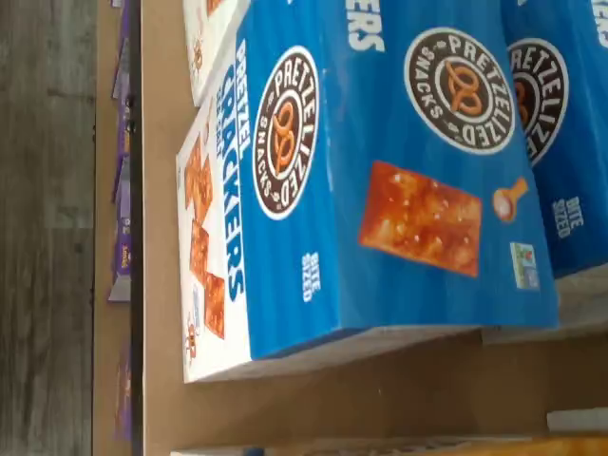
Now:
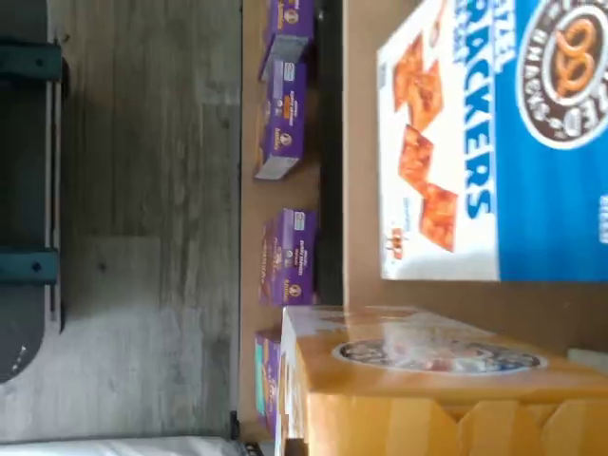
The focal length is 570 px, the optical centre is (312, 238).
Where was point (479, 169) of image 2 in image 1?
[234, 251]
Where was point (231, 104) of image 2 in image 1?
[84, 227]
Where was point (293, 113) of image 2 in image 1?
hidden
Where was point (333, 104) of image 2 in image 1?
[138, 209]
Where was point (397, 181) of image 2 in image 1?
[189, 276]
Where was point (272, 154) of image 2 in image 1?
[119, 273]
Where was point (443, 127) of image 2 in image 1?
[213, 217]
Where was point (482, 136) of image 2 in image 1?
[235, 219]
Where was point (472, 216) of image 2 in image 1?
[233, 298]
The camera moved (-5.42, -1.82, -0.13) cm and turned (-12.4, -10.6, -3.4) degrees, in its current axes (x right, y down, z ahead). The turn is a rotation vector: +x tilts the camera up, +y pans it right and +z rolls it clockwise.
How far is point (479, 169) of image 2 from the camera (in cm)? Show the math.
In image 1: (234, 251)
Lens distortion: small
Without the rotation = (234, 251) rotated by (12.4, 10.6, 3.4) degrees = (343, 125)
Parallax in x = 343 − 479 = -136 px
Pixels from centre = 343 − 312 = 31 px
Depth = (focal length × move right − pixels from centre × move ahead) / parallax = (570 × (-5.42) − 31 × (-0.13)) / (-136) = (-3089.4 − (-4.03)) / (-136) = -3085.37 / (-136) = 22.7 cm
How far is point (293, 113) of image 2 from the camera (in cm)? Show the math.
In image 1: hidden, so can't triangulate
Depth by eye ≈ 80.8 cm
